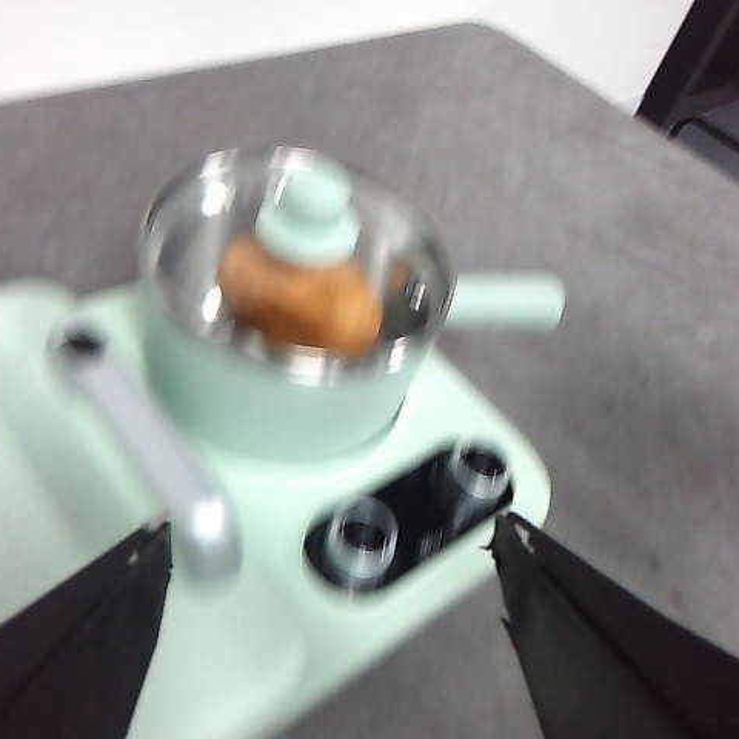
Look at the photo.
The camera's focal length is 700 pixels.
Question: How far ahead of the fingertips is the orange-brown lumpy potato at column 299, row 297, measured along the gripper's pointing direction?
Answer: 0.235 metres

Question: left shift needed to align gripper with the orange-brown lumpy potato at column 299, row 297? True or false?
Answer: true

